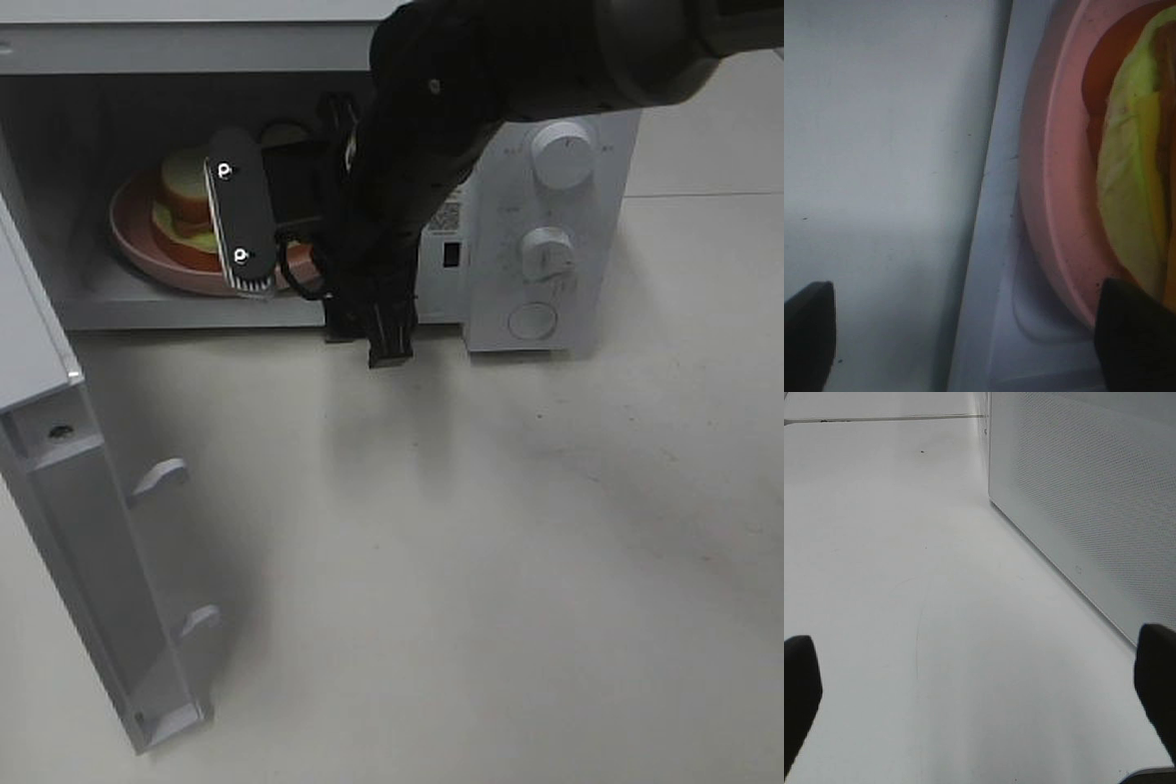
How far to go forward till I'm level with the sandwich at column 1163, row 161? No need to be exact. Answer in a sentence. Answer: The approach depth from the fingertips to the sandwich at column 1163, row 161 is about 9 centimeters.
In the gripper frame, what is the left/right and up/down move toward the sandwich at column 1163, row 161? No need to be exact. Answer in a sentence. Answer: You point straight at the sandwich at column 1163, row 161 after moving 9 centimeters to the right and 1 centimeter up.
